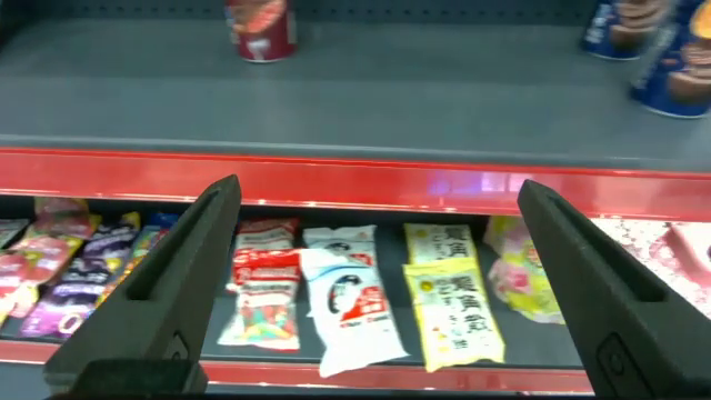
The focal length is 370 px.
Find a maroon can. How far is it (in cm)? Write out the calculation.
Position in the image: (260, 18)
Endpoints: (232, 31), (294, 31)
Apparent size = 294 − 232 = 62 px
Real size ≈ 6.3 cm
Distance from the camera = focal length × real size / apparent size = 370 × 6.3 / 62 = 37.6 cm
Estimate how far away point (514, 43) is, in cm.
42.4
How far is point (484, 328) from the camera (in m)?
0.569
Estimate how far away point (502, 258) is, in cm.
60.5
